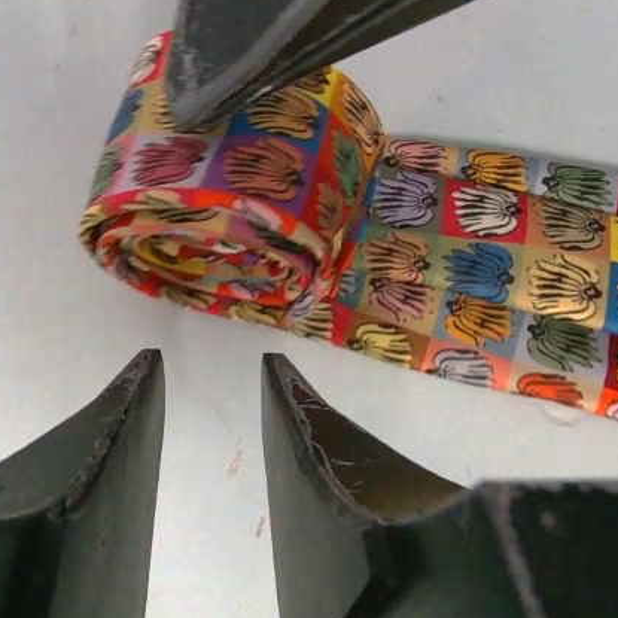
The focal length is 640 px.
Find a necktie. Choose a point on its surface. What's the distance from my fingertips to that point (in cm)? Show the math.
Where the fingertips would meet: pixel (205, 368), depth: about 14.9 cm
Necktie: pixel (617, 294), depth: about 16.7 cm
Forward = object depth - fingertip depth = 16.7 - 14.9 = 1.8 cm
Right of the fingertips: about 10.8 cm
Down from the fingertips: about -1.7 cm
Straight-line distance = sqrt(forward^2 + right^2 + down^2) = sqrt(1.8^2 + 10.8^2 + (-1.7)^2) = 11.1 cm
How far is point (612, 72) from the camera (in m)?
0.19
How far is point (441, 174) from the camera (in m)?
0.19
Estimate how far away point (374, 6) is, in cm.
11.8
